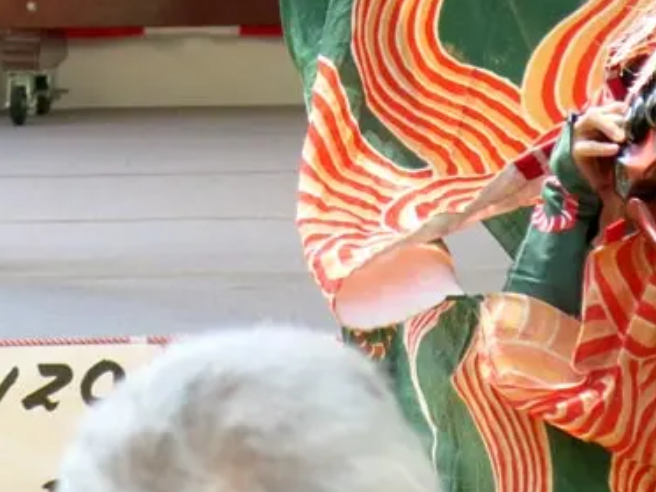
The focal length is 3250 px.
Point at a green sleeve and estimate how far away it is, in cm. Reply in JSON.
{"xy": [558, 234], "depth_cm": 383.9}
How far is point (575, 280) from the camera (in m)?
3.838
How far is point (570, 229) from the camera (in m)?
3.831
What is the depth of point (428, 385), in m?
3.960
